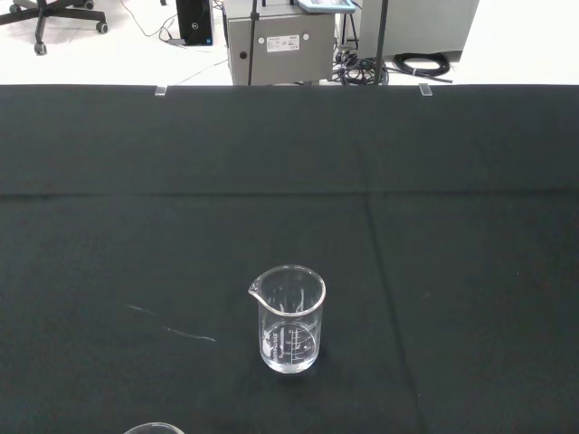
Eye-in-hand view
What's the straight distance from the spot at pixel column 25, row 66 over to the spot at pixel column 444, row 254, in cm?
approx. 242.7 centimeters
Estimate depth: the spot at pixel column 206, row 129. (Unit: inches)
approx. 36.9 inches
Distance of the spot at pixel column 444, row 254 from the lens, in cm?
approx. 72.0 centimeters
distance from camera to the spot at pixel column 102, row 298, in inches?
approx. 25.5 inches
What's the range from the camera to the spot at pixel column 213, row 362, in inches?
approx. 23.1 inches
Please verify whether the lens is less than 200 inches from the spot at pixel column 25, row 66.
yes
